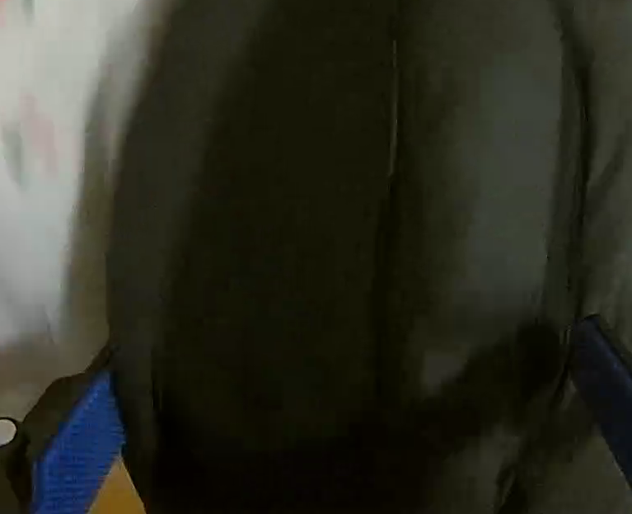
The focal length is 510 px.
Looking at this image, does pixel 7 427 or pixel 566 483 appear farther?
pixel 566 483

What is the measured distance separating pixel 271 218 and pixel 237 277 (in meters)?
0.013

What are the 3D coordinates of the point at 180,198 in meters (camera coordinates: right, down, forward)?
(-0.028, -0.011, 0.099)

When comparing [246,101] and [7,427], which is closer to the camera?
[7,427]

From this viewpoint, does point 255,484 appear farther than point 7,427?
Yes

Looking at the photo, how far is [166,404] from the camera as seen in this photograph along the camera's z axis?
0.100m

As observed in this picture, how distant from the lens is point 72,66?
88 mm

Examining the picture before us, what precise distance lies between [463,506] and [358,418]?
2.9cm

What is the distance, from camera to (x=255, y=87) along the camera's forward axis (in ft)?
0.332

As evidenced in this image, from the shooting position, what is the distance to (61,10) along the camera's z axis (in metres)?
0.083

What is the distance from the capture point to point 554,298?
0.101 meters

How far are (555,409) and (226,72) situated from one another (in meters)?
0.101

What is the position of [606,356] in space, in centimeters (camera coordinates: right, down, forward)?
(5.6, 2.2, 8.7)

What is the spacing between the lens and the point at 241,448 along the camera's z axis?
9.9 centimetres

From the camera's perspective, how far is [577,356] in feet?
0.321

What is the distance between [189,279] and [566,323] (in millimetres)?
81

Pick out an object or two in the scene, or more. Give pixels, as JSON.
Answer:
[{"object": "bulky black padded jacket", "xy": [404, 125]}]

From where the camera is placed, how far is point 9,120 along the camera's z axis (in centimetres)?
8.1
